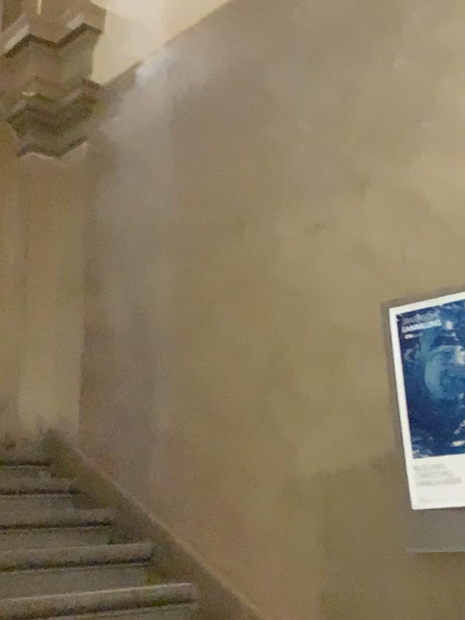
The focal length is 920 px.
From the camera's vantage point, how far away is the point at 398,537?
311cm

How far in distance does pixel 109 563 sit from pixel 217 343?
3.32 ft

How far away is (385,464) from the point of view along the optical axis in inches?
127

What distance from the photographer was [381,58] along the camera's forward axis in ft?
11.5

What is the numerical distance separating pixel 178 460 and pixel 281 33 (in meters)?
1.97

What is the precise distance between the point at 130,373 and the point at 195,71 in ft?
5.02

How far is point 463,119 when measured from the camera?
3.14 metres

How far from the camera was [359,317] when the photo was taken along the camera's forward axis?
135 inches

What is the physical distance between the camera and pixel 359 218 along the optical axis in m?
3.49

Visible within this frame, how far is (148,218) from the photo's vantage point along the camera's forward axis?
4676mm

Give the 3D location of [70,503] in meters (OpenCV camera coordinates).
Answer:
(-0.76, 0.91, 4.49)

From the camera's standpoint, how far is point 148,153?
4.77 metres

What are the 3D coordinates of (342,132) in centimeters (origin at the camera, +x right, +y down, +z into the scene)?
(44, -71, 363)

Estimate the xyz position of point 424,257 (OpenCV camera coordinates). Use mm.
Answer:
(680, -186, 3227)

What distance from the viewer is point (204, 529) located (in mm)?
4016
